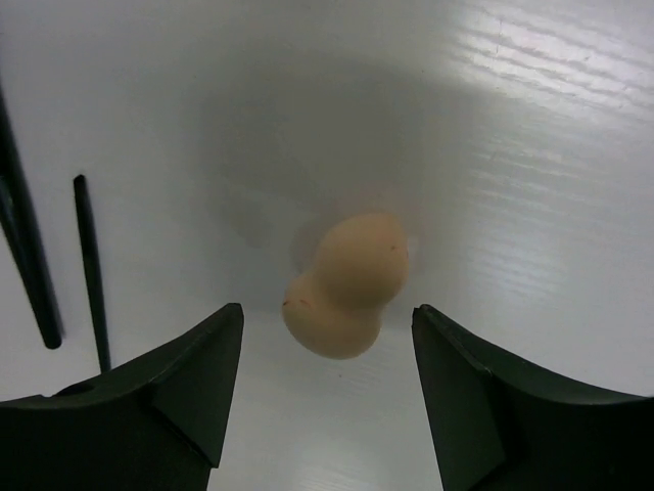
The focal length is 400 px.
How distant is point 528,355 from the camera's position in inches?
7.01

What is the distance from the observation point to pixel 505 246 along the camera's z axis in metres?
0.153

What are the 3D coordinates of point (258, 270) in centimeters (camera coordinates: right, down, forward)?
(-3.4, 0.9, 17.7)

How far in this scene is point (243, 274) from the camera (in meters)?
0.179

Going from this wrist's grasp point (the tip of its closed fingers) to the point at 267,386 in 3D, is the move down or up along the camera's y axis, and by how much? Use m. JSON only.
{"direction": "down", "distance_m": 0.051}

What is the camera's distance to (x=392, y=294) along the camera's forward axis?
0.142 meters

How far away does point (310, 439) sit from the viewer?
9.23 inches

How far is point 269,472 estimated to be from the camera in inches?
10.19

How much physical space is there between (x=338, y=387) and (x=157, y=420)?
0.467 feet

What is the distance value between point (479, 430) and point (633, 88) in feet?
0.366

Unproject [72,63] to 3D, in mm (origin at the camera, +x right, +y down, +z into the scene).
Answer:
(-94, -67, 142)

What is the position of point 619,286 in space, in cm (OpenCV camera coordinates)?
(11.1, 1.4, 15.4)

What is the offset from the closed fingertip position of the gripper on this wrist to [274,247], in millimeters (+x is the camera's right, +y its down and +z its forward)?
(-22, -23, 20)

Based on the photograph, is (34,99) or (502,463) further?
(34,99)

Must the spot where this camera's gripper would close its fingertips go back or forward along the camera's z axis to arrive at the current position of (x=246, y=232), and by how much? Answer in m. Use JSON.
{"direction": "forward", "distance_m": 0.019}

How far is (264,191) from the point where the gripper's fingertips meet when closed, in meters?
0.051

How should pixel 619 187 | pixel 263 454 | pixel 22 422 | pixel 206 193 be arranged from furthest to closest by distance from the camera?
pixel 263 454, pixel 206 193, pixel 619 187, pixel 22 422

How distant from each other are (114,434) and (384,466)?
0.213 metres

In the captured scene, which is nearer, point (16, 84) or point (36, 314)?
point (16, 84)

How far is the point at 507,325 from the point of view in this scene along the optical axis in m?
0.172

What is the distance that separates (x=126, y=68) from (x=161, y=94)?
15 millimetres

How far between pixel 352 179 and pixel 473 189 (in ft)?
0.144

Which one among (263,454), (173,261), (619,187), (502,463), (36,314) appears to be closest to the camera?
(502,463)

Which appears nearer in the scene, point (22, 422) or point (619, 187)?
point (22, 422)

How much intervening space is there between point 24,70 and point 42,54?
0.011m

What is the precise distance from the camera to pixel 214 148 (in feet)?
0.494

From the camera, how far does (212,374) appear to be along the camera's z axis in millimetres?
108
